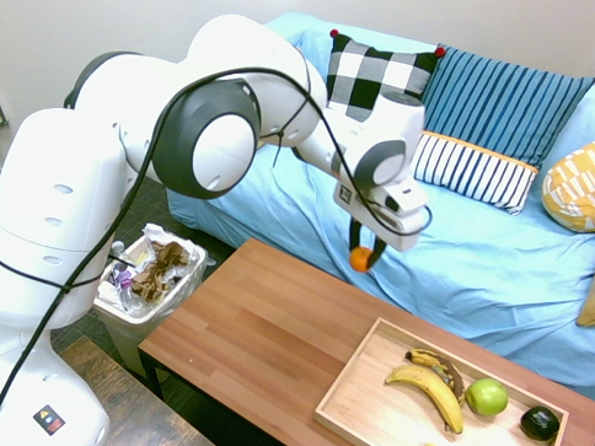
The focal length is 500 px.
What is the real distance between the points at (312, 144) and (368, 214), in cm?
38.0
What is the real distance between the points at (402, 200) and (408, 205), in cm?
1.3
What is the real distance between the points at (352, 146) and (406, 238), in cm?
21.8
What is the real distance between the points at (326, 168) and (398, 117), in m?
0.136
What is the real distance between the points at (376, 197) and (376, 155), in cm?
13.8
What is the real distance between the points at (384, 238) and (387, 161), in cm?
21.8
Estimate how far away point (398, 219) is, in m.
0.875
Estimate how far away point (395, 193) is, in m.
0.862
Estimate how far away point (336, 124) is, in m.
0.799
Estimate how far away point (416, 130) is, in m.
0.806
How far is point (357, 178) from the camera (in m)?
0.777
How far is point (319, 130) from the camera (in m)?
0.591
